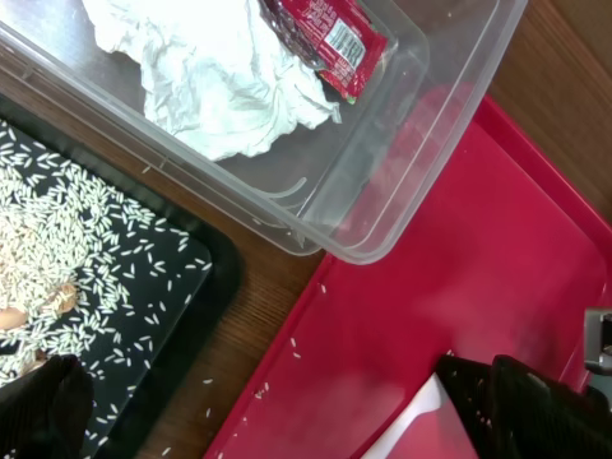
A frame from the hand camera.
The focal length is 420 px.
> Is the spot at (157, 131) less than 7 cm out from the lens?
No
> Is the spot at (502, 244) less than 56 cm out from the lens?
Yes
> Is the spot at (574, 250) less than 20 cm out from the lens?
No
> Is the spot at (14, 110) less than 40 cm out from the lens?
Yes
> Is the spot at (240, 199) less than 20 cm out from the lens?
No
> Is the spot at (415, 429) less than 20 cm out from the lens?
No
